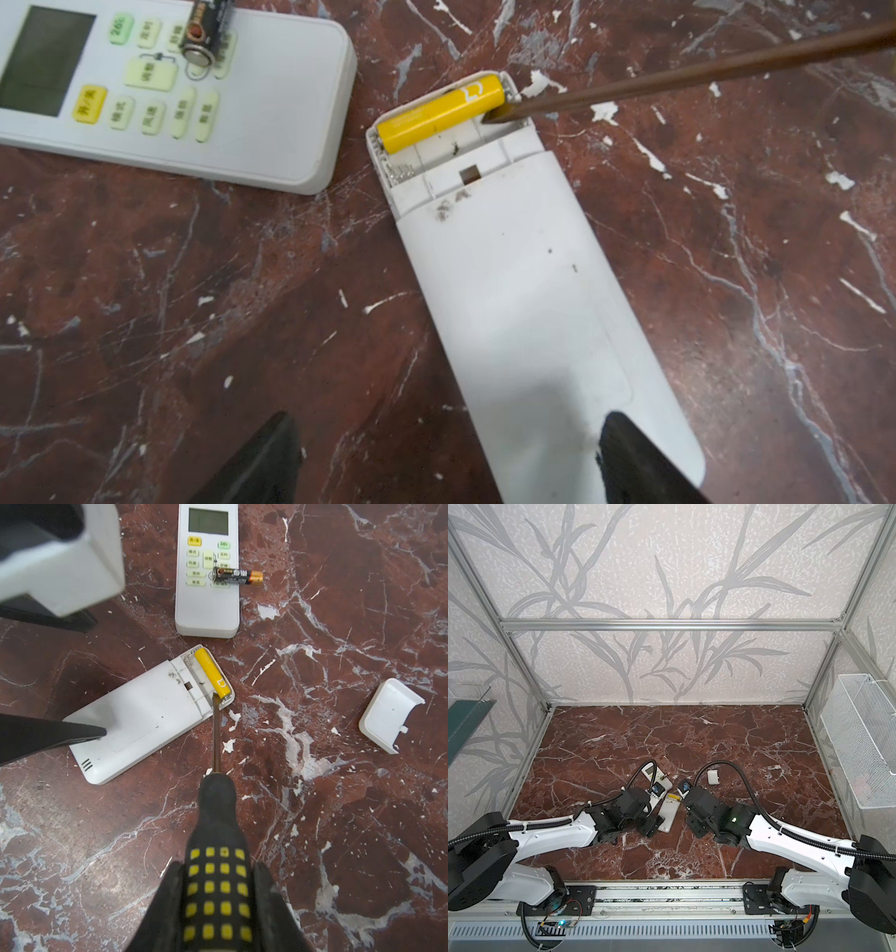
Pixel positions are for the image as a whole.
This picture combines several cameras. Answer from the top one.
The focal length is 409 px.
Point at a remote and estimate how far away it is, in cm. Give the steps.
Position in the image: (531, 314)
Opposite edges: (444, 351), (612, 269)
Size in the image = √((612 - 444)² + (351 - 269)²) = 187 px
Physical size ≈ 5.3 cm
Distance from the camera = focal length × physical size / size in the image = 409 × 5.3 / 187 = 11.6 cm
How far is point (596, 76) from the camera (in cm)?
14.8
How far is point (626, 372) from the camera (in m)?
0.112
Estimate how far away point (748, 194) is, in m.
0.138
